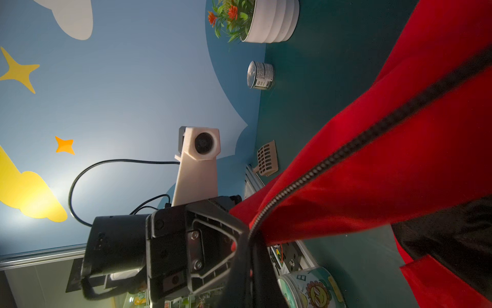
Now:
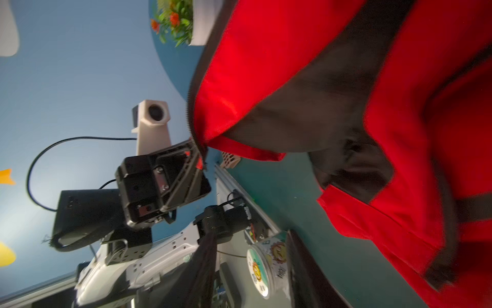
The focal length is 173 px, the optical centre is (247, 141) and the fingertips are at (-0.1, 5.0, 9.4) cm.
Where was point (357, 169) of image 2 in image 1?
[485, 248]
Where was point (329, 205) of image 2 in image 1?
[423, 284]
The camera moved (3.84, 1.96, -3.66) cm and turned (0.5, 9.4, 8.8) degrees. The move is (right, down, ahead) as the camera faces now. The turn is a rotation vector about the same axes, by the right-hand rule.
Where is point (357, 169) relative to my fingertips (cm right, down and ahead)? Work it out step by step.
Same point in image 1: (485, 248)
Lens distortion: small
Without the rotation = (485, 248) rotated by (-0.5, -9.4, -8.8) degrees = (429, 201)
Shift in x = 429 - 357 = 72 px
Pixels from centre = 429 - 247 = 182 px
Depth = (focal length · move right - pixels from centre · move ahead) / shift = (173 · 3.84 - 182 · (-3.66)) / 72 = (664.32 - (-666.12)) / 72 = 1330.44 / 72 = 18.5 cm
Right of the camera ≈ 11.9 cm
Down from the camera ≈ 2.8 cm
From the fingertips = (right, down, depth) - fingertips = (11.9, 2.8, 18.5) - (-0.1, 5.0, 9.4) = (12.0, -2.2, 9.1) cm
Would the fingertips close on that exact spot? no
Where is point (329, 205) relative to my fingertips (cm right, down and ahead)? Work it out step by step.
Same point in image 1: (423, 284)
Lens distortion: small
Without the rotation = (423, 284) rotated by (-0.5, -9.4, -8.8) degrees = (390, 243)
Shift in x = 390 - 329 = 61 px
Pixels from centre = 390 - 247 = 143 px
Depth = (focal length · move right - pixels from centre · move ahead) / shift = (173 · 3.84 - 143 · (-3.66)) / 61 = (664.32 - (-523.38)) / 61 = 1187.7 / 61 = 19.5 cm
Right of the camera ≈ 9.3 cm
Down from the camera ≈ 6.9 cm
From the fingertips = (right, down, depth) - fingertips = (9.3, 6.9, 19.5) - (-0.1, 5.0, 9.4) = (9.4, 1.9, 10.1) cm
Would the fingertips close on that exact spot? no
